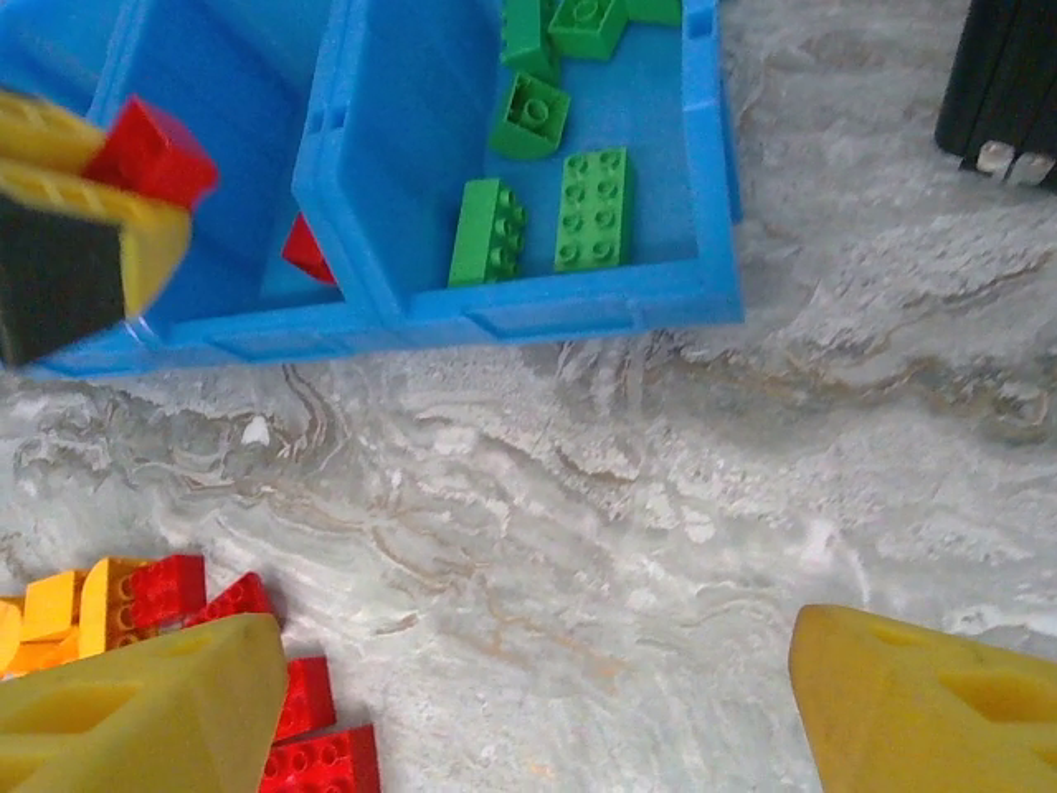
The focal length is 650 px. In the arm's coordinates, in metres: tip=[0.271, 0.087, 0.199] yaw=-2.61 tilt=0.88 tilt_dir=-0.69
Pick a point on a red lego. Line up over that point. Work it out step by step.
Red lego: pixel (152, 157)
Going straight down, the gripper lands at: (716, 642)
Offset right in the image ≈ -0.138 m
Offset up in the image ≈ 0.150 m
Image right, in the arm's axes = (cos(yaw), sin(yaw)) = (cos(-2.61), sin(-2.61)) = (-0.862, -0.507)
Image up, in the arm's axes = (-sin(yaw), cos(yaw)) = (0.507, -0.862)
Move = offset right × image right + offset up × image up = -0.138 × (-0.862, -0.507) + 0.150 × (0.507, -0.862) = (0.195, -0.059) m
Target = tip + move = (0.271, 0.087) + (0.195, -0.059) = (0.466, 0.028) m
Length of the move = √(0.195² + (-0.059)²) = 0.204 m
Lined up already (within 0.02 m)? 0.204 ≥ 0.02, so no
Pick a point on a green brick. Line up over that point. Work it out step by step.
Green brick: pixel (597, 218)
Going straight down, the gripper lands at: (716, 642)
Offset right in the image ≈ -0.029 m
Offset up in the image ≈ 0.185 m
Image right, in the arm's axes = (cos(yaw), sin(yaw)) = (cos(-2.61), sin(-2.61)) = (-0.862, -0.507)
Image up, in the arm's axes = (-sin(yaw), cos(yaw)) = (0.507, -0.862)
Move = offset right × image right + offset up × image up = -0.029 × (-0.862, -0.507) + 0.185 × (0.507, -0.862) = (0.119, -0.145) m
Target = tip + move = (0.271, 0.087) + (0.119, -0.145) = (0.390, -0.058) m
Length of the move = √(0.119² + (-0.145)²) = 0.188 m
Lined up already (within 0.02 m)? 0.188 ≥ 0.02, so no
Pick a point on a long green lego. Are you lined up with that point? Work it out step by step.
Long green lego: pixel (530, 53)
Going straight down, the gripper lands at: (716, 642)
Offset right in the image ≈ -0.055 m
Offset up in the image ≈ 0.290 m
Image right, in the arm's axes = (cos(yaw), sin(yaw)) = (cos(-2.61), sin(-2.61)) = (-0.862, -0.507)
Image up, in the arm's axes = (-sin(yaw), cos(yaw)) = (0.507, -0.862)
Move = offset right × image right + offset up × image up = -0.055 × (-0.862, -0.507) + 0.290 × (0.507, -0.862) = (0.194, -0.222) m
Target = tip + move = (0.271, 0.087) + (0.194, -0.222) = (0.465, -0.135) m
Length of the move = √(0.194² + (-0.222)²) = 0.295 m
Lined up (within 0.02 m)? 0.295 ≥ 0.02, so no
